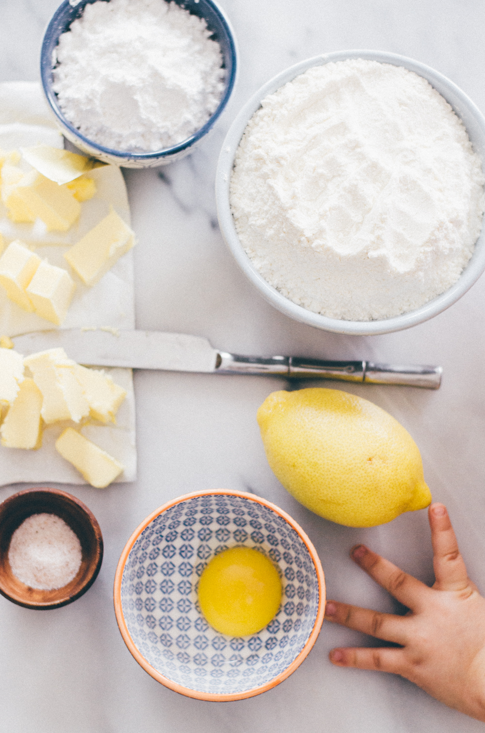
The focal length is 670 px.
The estimated width of the yellow lemon at [342, 457] is 5.4 centimeters.
The estimated width of the small patterned bowl at [176, 602] is 9.5 centimeters.
Measured in 3D, the distance from the butter knife at [212, 357] to the small patterned bowl at [176, 602] is 11.8 centimeters.
